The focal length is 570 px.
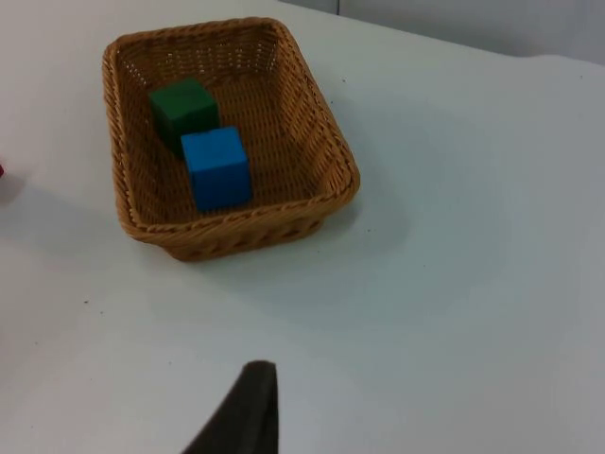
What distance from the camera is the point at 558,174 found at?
567 mm

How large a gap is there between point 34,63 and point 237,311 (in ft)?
1.487

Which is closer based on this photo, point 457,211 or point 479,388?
point 479,388

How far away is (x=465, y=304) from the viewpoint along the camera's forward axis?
0.469 meters

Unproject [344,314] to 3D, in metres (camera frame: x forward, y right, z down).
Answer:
(0.464, 0.035, 0.057)

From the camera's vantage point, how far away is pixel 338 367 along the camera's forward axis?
0.433m

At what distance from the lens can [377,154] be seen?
0.590 m

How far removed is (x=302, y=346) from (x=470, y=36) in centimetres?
50.3

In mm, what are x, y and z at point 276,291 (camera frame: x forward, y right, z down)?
(479, -21, 40)

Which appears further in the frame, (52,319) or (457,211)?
(457,211)

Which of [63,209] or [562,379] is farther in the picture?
[63,209]

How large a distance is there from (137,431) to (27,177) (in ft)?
0.995

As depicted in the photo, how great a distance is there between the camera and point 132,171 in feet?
1.609

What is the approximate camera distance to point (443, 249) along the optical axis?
0.507 meters

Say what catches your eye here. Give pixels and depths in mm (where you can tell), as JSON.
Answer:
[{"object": "red cube", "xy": [1, 172]}, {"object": "basket", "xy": [237, 232], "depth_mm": 453}]

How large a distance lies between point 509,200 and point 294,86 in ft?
0.781

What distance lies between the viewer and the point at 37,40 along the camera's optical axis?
2.431 feet

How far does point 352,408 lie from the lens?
412mm
